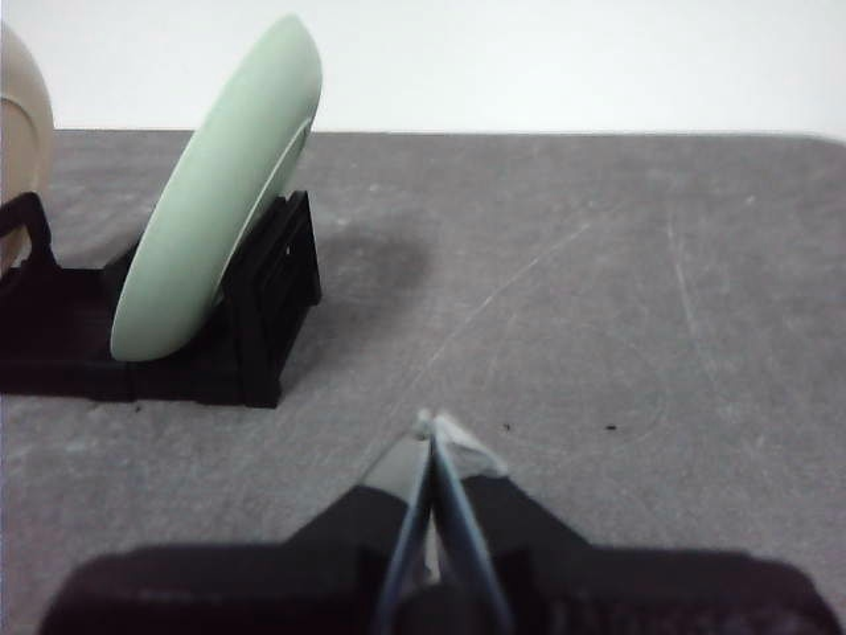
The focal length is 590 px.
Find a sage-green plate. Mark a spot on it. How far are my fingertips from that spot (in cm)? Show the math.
Where the fingertips would meet: pixel (432, 430), depth: about 13.4 cm
Sage-green plate: pixel (218, 185), depth: about 23.7 cm
Ahead = object depth - fingertip depth = 23.7 - 13.4 = 10.3 cm
Right of the fingertips: about -8.5 cm
Down from the fingertips: about -7.7 cm
Distance = sqrt(ahead^2 + right^2 + down^2) = sqrt(10.3^2 + (-8.5)^2 + (-7.7)^2) = 15.4 cm
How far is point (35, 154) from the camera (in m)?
0.371
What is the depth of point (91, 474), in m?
0.283
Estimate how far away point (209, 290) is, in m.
0.271
